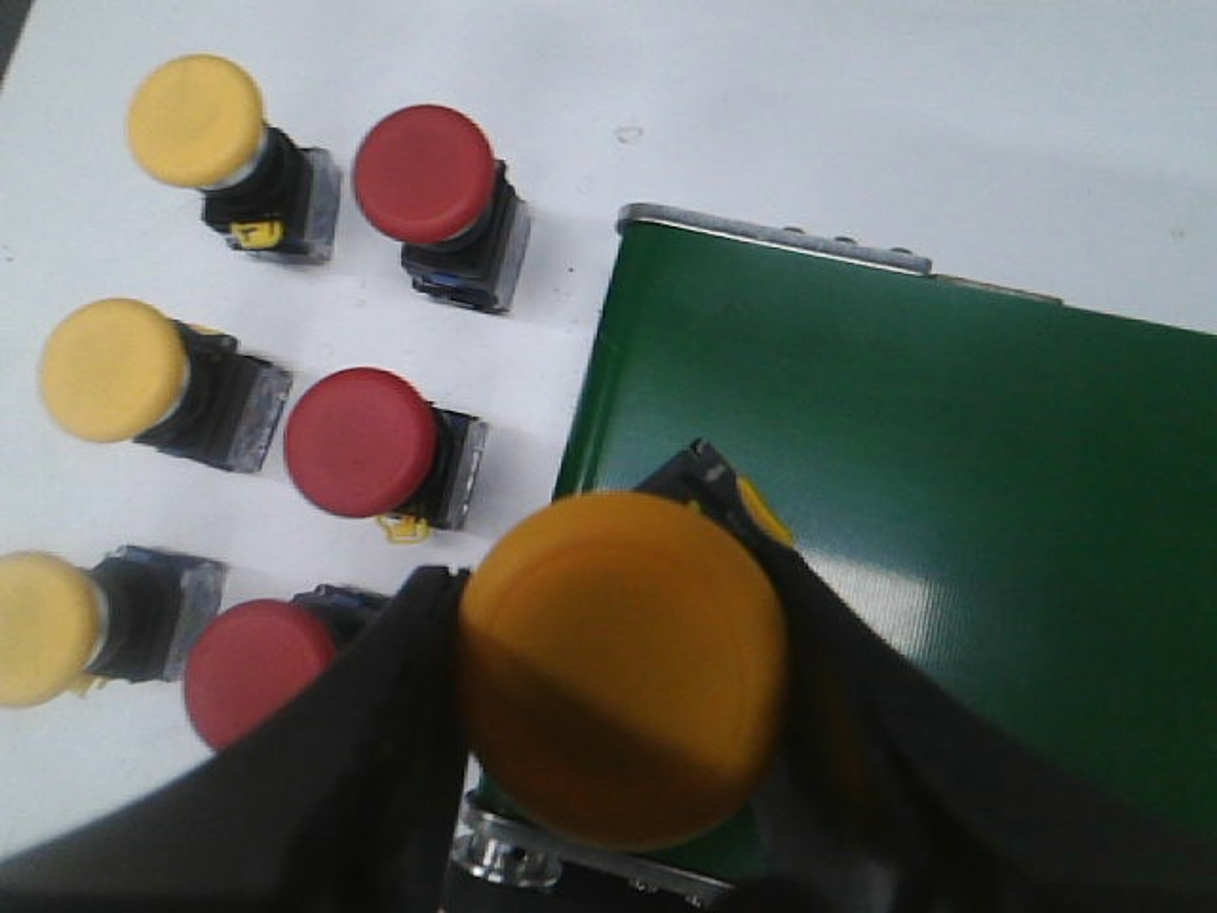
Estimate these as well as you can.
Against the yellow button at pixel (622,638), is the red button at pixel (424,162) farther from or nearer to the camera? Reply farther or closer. farther
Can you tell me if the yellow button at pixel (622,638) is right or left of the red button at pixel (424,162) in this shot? right
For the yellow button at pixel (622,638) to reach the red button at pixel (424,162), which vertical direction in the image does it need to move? up
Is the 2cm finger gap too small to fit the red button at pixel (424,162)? yes
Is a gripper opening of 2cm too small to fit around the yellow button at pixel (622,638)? yes
